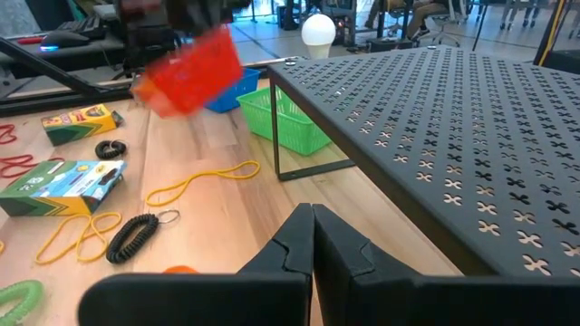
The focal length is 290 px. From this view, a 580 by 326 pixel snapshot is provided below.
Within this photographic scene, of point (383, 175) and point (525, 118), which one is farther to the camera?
point (525, 118)

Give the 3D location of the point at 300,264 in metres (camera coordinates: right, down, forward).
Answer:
(0.003, 0.021, 0.062)

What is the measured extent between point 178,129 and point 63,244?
0.255m

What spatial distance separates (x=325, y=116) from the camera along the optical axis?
0.177 m

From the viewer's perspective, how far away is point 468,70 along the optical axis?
251 mm

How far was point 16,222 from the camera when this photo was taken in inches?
12.49

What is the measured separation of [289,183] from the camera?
1.171 feet

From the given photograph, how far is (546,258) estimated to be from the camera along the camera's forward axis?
8.6cm

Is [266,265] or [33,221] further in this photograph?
[33,221]

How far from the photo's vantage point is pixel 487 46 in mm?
3948

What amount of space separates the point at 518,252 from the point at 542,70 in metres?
0.238

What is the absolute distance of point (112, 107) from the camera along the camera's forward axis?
60.8cm

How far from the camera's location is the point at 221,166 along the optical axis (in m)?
0.396

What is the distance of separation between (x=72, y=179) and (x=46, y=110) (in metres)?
0.393

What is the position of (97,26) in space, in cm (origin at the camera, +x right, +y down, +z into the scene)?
(-63.6, -46.2, 97.3)

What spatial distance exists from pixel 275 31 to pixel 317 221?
547.1 centimetres

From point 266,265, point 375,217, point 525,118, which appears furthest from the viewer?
point 375,217

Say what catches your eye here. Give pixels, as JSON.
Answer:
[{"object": "yellow band", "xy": [201, 174]}]
